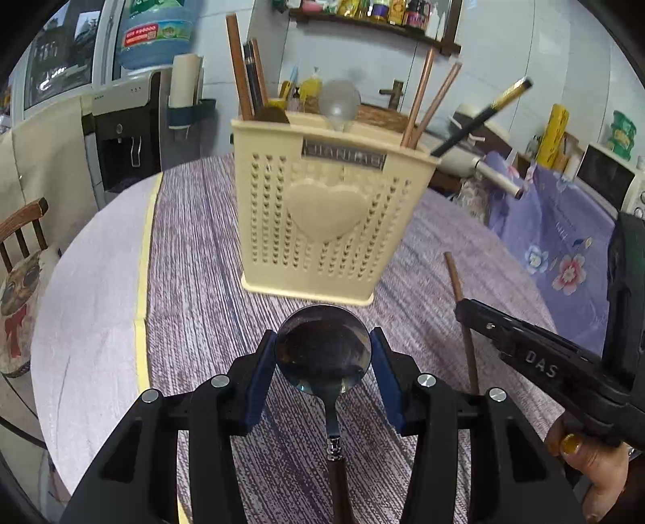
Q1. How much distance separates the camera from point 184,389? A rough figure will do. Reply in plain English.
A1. 6 inches.

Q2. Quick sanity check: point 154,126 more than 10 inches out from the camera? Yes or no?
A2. yes

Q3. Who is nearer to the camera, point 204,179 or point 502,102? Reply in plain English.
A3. Point 502,102, by the look of it.

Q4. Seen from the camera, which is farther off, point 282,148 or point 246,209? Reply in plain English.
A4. Point 246,209, it's more distant.

